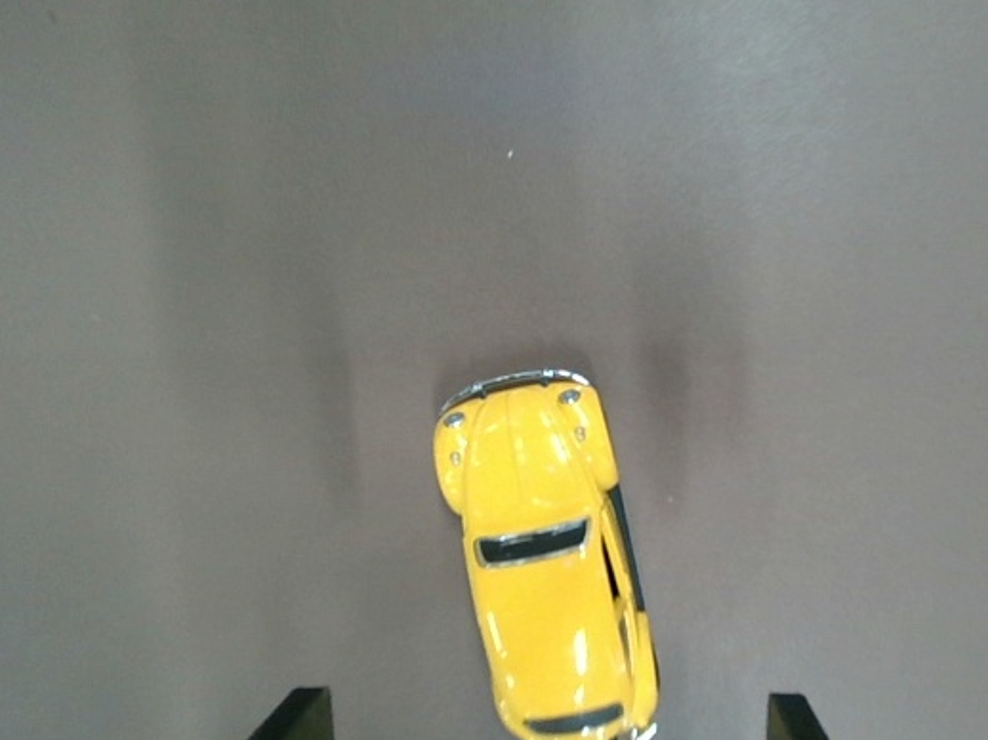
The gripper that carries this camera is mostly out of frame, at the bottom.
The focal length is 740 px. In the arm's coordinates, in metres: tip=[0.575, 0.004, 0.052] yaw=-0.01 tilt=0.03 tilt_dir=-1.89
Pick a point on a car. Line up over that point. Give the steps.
Car: pixel (548, 584)
Where the gripper would land: (562, 667)
Error right in the picture: about -0.002 m
Error up in the picture: about 0.022 m
Picture right, in the arm's axes = (cos(yaw), sin(yaw)) = (cos(-0.01), sin(-0.01)) = (1.000, -0.010)
Picture up, in the arm's axes = (-sin(yaw), cos(yaw)) = (0.010, 1.000)
Move = error right * picture right + error up * picture up = -0.002 * (1.000, -0.010) + 0.022 * (0.010, 1.000) = (-0.002, 0.022) m
Goal = tip + move = (0.575, 0.004) + (-0.002, 0.022) = (0.573, 0.026) m
Distance to move = sqrt((-0.002)^2 + 0.022^2) = 0.022 m
Lined up before moving (within 0.02 m)? 0.022 >= 0.02, so no
